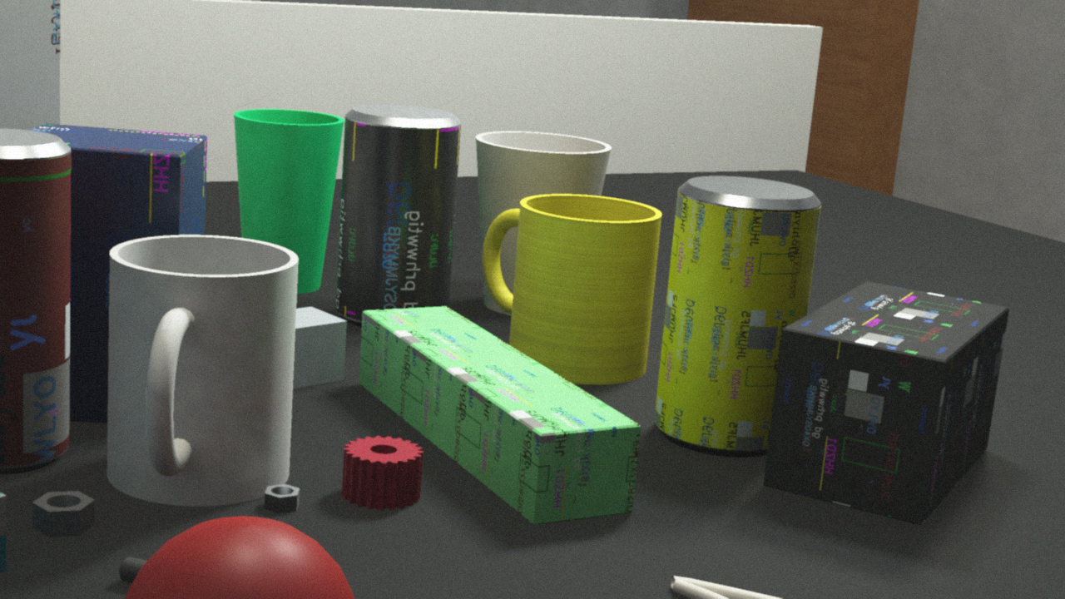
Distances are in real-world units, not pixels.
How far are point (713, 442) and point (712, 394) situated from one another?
0.074 ft

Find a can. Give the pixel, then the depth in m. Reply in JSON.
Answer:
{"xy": [396, 209], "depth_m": 0.854}

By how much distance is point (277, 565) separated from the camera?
1.347 feet

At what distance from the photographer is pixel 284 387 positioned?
619 mm

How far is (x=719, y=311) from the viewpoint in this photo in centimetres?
69.3

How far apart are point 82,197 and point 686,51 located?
92.9 centimetres

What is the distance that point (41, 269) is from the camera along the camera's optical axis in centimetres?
60.5

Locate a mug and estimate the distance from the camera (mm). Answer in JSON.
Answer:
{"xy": [213, 373], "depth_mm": 592}

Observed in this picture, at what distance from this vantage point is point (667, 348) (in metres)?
0.718

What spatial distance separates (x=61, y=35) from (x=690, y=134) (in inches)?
24.56

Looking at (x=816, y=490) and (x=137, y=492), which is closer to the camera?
(x=137, y=492)

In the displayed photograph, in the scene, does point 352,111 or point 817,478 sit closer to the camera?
point 817,478

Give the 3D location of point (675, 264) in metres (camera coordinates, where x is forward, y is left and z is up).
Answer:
(0.710, -0.066, 0.016)

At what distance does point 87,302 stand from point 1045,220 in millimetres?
3702

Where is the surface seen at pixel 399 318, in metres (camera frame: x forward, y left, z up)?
(0.756, 0.065, -0.009)

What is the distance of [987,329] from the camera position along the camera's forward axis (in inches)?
27.30

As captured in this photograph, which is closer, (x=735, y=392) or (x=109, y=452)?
(x=109, y=452)

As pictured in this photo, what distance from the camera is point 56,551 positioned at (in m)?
0.554

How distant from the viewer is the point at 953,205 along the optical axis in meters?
4.170
